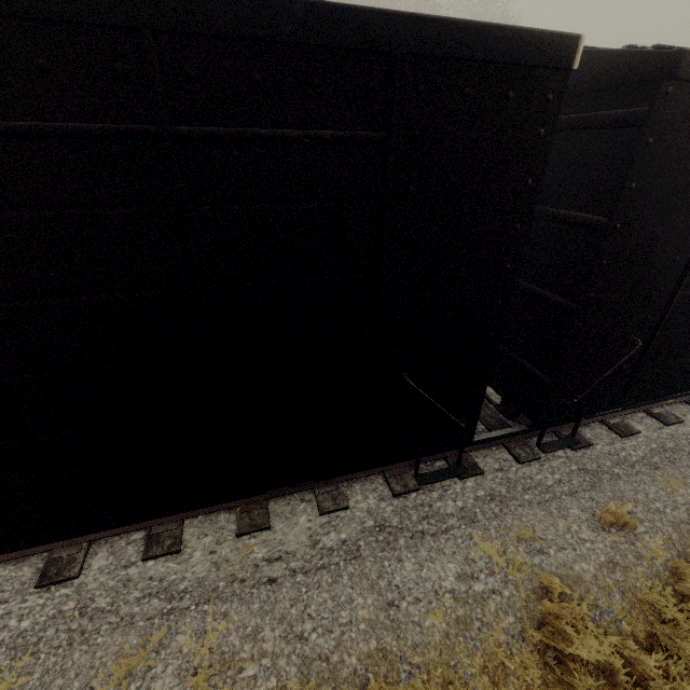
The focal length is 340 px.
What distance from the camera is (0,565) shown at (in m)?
3.90

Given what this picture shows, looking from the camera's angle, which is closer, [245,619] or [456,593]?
[245,619]

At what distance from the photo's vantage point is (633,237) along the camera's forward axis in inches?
129

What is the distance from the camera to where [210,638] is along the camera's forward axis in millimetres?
3463

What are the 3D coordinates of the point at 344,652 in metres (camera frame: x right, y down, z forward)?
(-0.01, 3.04, 3.40)

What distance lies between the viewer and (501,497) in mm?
4824

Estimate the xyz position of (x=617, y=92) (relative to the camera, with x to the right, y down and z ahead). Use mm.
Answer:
(2350, -2183, 2979)

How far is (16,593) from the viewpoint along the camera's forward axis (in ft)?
12.0

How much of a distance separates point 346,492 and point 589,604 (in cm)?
303

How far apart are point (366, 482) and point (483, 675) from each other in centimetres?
227

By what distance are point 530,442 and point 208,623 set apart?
201 inches

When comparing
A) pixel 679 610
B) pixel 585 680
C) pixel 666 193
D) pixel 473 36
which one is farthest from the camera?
pixel 679 610

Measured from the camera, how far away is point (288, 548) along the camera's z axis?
4.14 m

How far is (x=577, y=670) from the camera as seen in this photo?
11.3 feet

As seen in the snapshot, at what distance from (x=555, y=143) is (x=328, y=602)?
17.9 feet

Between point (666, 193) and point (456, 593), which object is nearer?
point (666, 193)

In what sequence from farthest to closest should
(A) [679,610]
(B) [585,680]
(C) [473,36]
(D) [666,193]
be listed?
(A) [679,610], (B) [585,680], (D) [666,193], (C) [473,36]

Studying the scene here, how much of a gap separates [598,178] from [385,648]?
5.01 metres

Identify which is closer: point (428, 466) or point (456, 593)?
point (456, 593)

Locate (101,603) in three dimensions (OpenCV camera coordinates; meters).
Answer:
(-2.56, 2.71, 3.63)

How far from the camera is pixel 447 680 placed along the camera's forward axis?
3.38 m

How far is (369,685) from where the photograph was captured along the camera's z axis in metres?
3.28

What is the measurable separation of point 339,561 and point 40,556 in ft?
11.3
